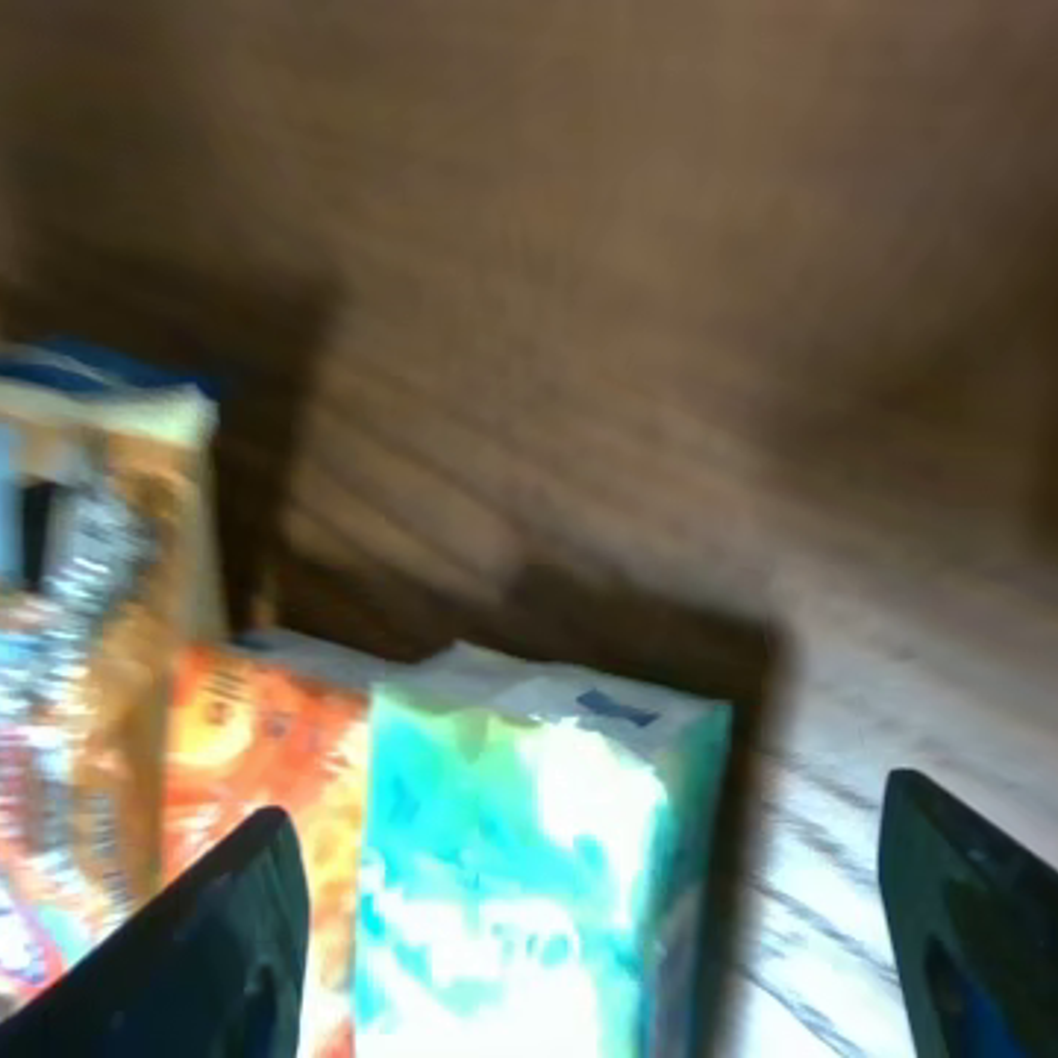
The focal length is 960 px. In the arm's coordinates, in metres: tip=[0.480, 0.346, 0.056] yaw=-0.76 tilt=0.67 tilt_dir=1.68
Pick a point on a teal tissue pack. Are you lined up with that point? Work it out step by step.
Teal tissue pack: at (545, 762)
Going straight down, the gripper lands at: (766, 749)
Gap right in the picture: about -0.022 m
Gap up in the picture: about 0.001 m
Picture right, in the arm's axes = (cos(yaw), sin(yaw)) = (cos(-0.76), sin(-0.76)) = (0.725, -0.689)
Picture up, in the arm's axes = (-sin(yaw), cos(yaw)) = (0.689, 0.725)
Move = gap right * picture right + gap up * picture up = -0.022 * (0.725, -0.689) + 0.001 * (0.689, 0.725) = (-0.015, 0.016) m
New position = tip + move = (0.480, 0.346) + (-0.015, 0.016) = (0.465, 0.362) m
Distance to move = sqrt((-0.015)^2 + 0.016^2) = 0.022 m
Lined up (within 0.02 m)? 0.022 >= 0.02, so no
